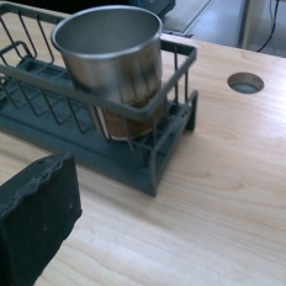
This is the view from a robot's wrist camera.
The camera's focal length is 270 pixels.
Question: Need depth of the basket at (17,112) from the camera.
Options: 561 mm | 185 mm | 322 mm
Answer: 322 mm

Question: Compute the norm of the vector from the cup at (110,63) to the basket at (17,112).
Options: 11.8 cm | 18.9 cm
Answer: 18.9 cm

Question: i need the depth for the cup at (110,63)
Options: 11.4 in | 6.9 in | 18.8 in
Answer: 6.9 in

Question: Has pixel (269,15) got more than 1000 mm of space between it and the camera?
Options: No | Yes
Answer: Yes

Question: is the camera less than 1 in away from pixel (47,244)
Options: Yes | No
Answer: No

